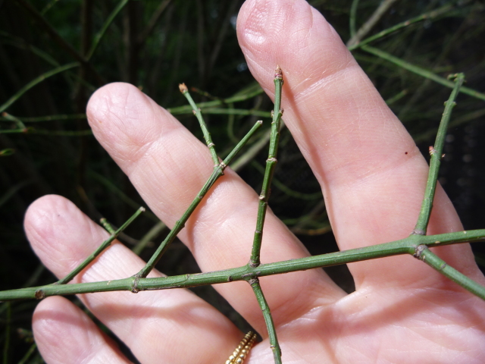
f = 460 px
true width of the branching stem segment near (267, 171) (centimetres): 0.2
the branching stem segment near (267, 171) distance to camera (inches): 4.3
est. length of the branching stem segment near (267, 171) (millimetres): 49
